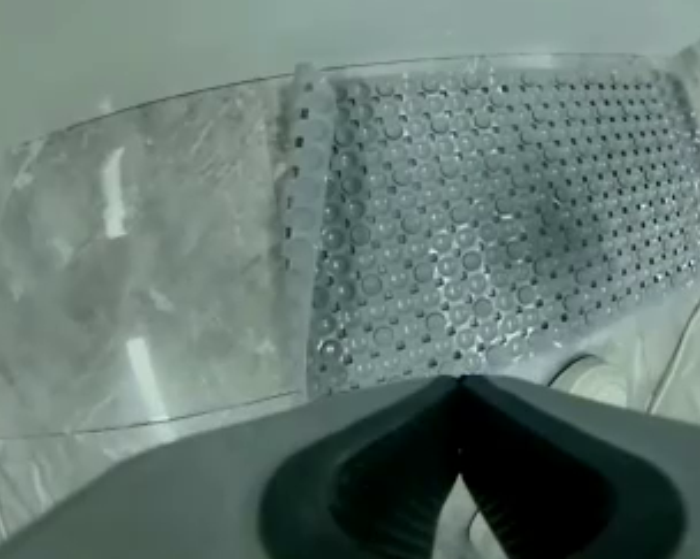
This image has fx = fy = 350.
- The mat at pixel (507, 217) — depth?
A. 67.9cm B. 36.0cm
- B. 36.0cm
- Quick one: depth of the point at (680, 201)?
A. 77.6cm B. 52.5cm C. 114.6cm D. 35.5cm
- D. 35.5cm
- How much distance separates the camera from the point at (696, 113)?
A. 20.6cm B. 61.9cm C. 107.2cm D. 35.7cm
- D. 35.7cm
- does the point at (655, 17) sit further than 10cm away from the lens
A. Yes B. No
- A. Yes
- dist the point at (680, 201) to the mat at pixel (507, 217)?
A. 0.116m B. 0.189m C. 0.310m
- C. 0.310m
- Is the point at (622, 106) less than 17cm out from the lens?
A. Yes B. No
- B. No
